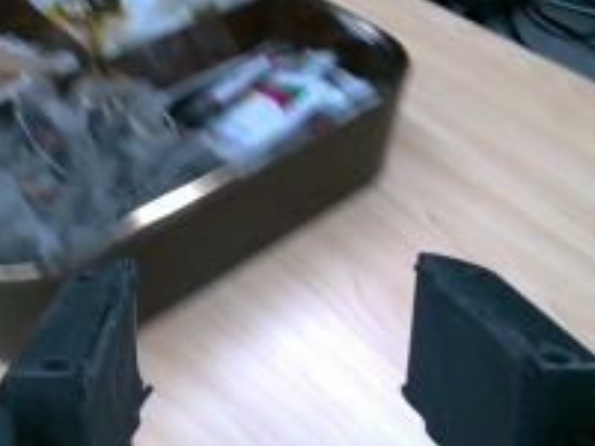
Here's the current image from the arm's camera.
* **depth order the tray near (188, 239) vs the point at (453, 52) - farther:** the point at (453, 52)
* **distance from the point at (337, 423) to the tray near (188, 239):** 9.8 cm
* **the point at (221, 60) camera depth:** 40.8 cm
* **depth reading for the point at (358, 399):** 27.4 cm
